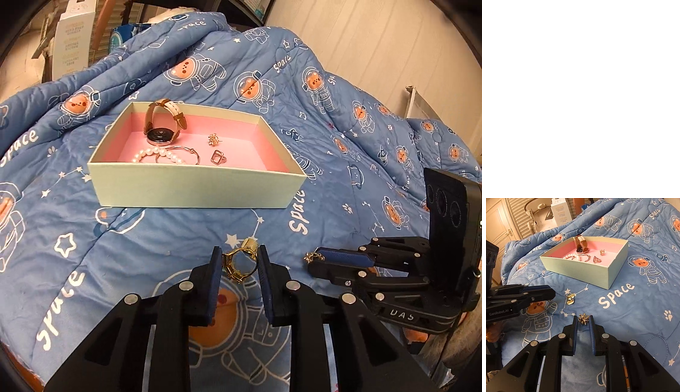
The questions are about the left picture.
> Estimate the distance from the camera to the small spiky gold stud at (214, 139). A rough figure will do.
About 25 cm
> how far away is the small spiky gold stud at (214, 139) from the pale green cardboard box at (193, 189)
A rough figure will do.
About 13 cm
> Give me the range from the camera to the spot at (116, 85). A rough figure will do.
About 20 cm
> In this picture, how far from the camera is the pale green cardboard box at (193, 189)? A rough figure will do.
About 15 cm
> Which one is closer to the lens, the smartwatch at (165, 122) or the spot at (323, 90), in this image?
The smartwatch at (165, 122)
